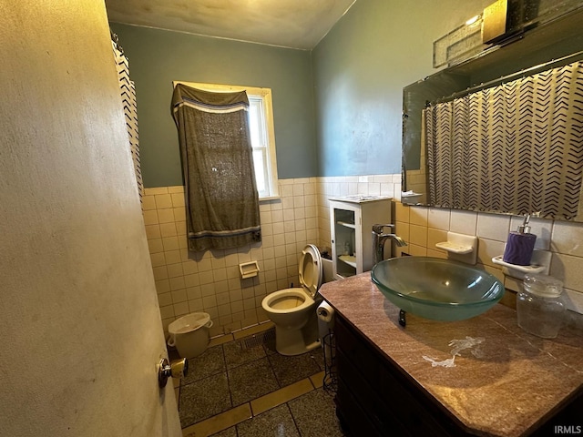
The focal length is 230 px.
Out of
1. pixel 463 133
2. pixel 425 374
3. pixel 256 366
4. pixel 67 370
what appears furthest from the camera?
pixel 256 366

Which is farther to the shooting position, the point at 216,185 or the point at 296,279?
the point at 296,279

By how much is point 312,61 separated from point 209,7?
0.94 m

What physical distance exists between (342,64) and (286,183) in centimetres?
104

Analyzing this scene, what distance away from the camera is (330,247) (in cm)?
221

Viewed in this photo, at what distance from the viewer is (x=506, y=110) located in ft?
2.85

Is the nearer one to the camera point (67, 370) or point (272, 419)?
point (67, 370)

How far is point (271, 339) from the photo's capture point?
2025mm

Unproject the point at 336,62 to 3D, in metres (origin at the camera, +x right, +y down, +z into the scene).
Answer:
(0.35, -1.21, 1.79)

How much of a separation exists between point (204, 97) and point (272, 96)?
1.92 ft

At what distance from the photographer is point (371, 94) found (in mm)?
1518

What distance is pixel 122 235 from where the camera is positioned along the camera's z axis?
1.81 ft

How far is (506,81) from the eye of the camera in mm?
857

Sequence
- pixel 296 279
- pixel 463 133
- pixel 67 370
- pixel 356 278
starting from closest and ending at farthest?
pixel 67 370 → pixel 463 133 → pixel 356 278 → pixel 296 279

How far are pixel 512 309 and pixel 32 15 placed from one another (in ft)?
5.05

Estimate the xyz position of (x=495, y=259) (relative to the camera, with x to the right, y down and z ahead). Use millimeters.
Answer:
(787, 160, 893)

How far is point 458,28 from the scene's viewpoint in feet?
3.25

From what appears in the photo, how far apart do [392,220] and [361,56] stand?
1115mm

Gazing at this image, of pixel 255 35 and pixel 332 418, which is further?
pixel 255 35

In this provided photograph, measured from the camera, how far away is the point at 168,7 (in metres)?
1.50

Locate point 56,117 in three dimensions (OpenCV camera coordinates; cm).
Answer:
(-37, -16, 37)

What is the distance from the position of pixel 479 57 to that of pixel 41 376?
1.49 meters

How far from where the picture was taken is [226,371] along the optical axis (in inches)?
67.2
